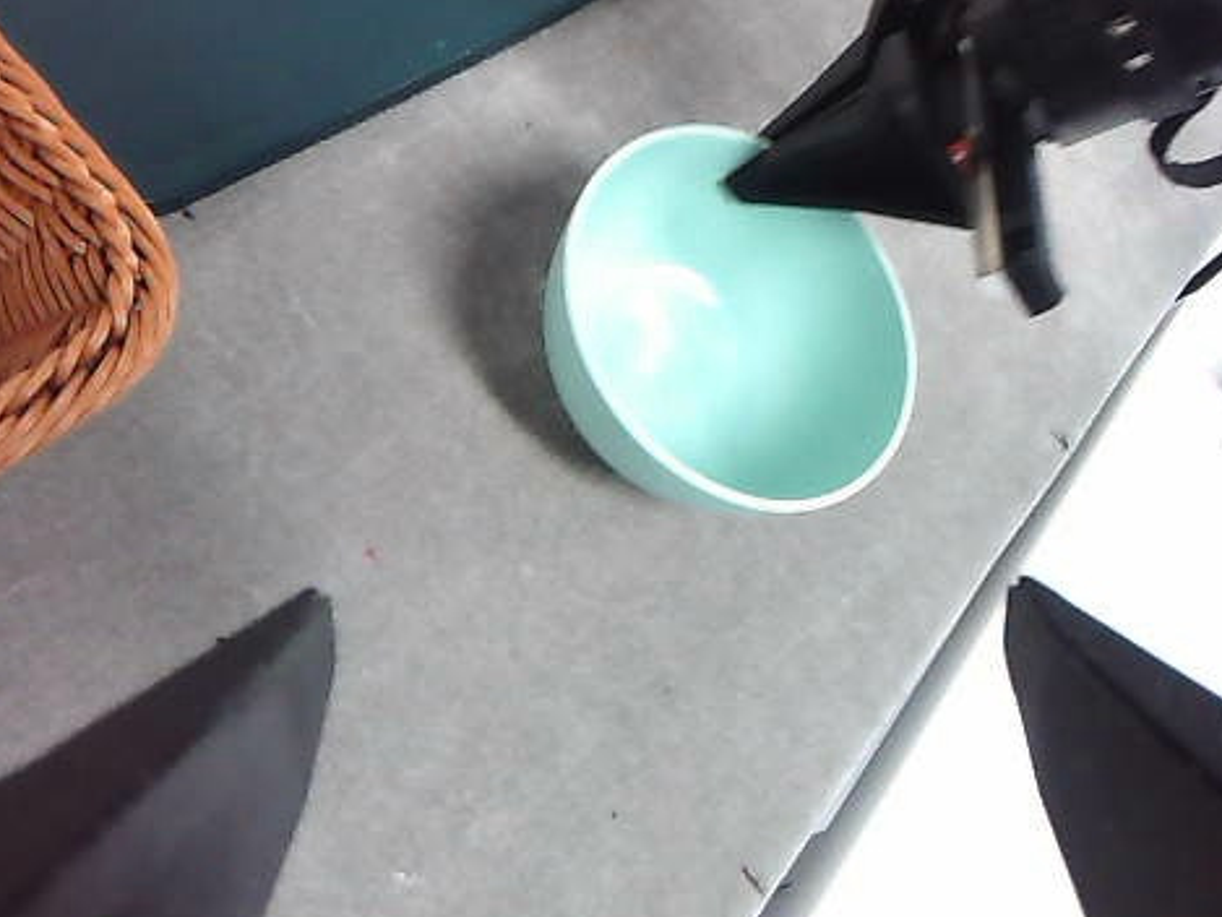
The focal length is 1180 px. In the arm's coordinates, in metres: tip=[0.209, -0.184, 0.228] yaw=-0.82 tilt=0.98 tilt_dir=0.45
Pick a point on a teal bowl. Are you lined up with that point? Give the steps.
Teal bowl: pixel (725, 337)
Where the gripper would land if it went straight down: (327, 876)
Gap right in the image ≈ 0.104 m
Gap up in the image ≈ 0.171 m
Image right, in the arm's axes = (cos(yaw), sin(yaw)) = (cos(-0.82), sin(-0.82)) = (0.682, -0.731)
Image up, in the arm's axes = (-sin(yaw), cos(yaw)) = (0.731, 0.682)
Move = gap right × image right + gap up × image up = 0.104 × (0.682, -0.731) + 0.171 × (0.731, 0.682) = (0.196, 0.041) m
New position = tip + move = (0.209, -0.184) + (0.196, 0.041) = (0.405, -0.143) m
Distance to move = √(0.196² + 0.041²) = 0.200 m
Lined up (within 0.02 m)? 0.200 ≥ 0.02, so no
